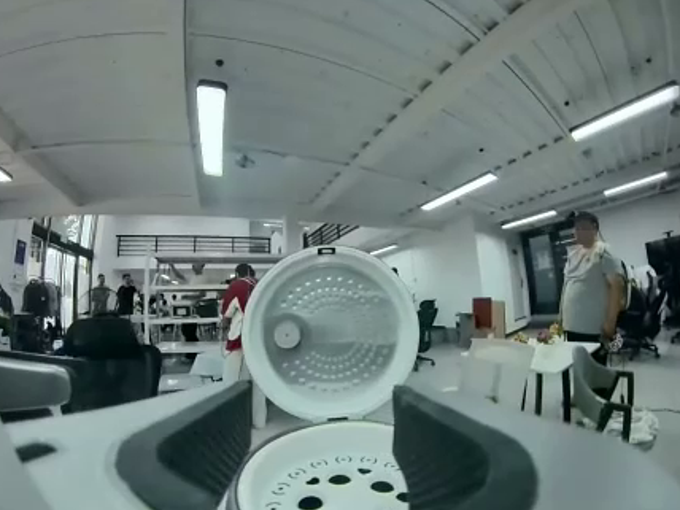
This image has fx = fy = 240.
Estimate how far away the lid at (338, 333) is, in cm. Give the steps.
Actual size ≈ 26.3 cm
Edge pixels: (242, 333), (417, 333)
Size in pixels = 417 - 242 = 175 px
Distance = focal length · actual size / size in pixels = 240 · 26.3 / 175 = 36.1 cm
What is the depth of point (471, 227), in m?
4.42
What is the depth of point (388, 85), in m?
1.66
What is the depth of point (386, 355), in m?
0.35
